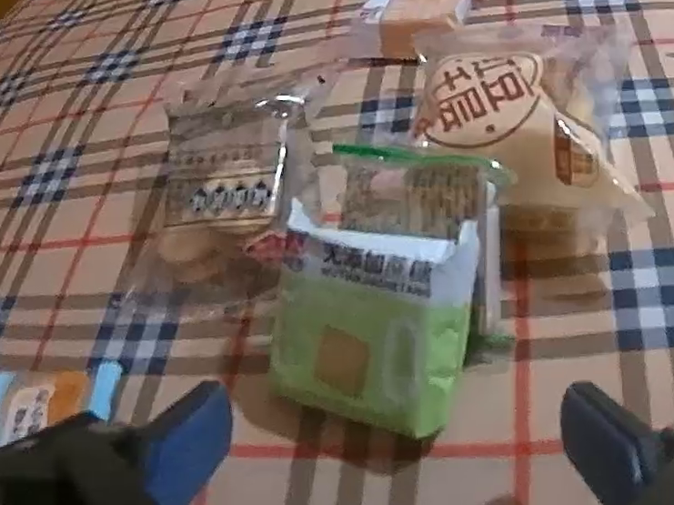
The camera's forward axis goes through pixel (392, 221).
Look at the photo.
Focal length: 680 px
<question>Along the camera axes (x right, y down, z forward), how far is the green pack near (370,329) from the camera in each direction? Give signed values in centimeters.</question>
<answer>-0.8, 2.6, 18.4</answer>
